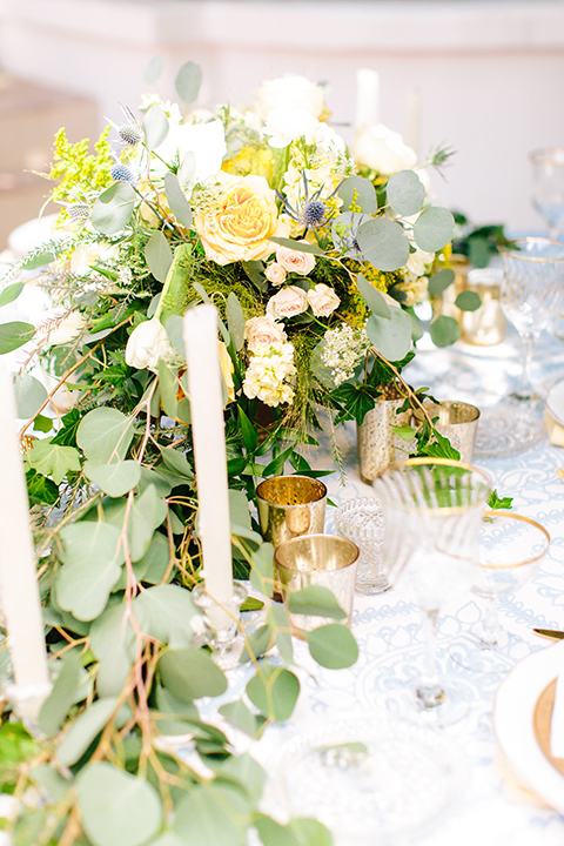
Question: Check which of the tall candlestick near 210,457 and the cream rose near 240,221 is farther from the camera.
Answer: cream rose

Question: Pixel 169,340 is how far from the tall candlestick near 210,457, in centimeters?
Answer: 16.6

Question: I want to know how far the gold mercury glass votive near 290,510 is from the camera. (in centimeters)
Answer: 92.9

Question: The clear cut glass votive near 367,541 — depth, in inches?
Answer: 37.4

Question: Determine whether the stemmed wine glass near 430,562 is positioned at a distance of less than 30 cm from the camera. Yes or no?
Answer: no

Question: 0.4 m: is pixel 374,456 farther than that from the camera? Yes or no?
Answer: yes

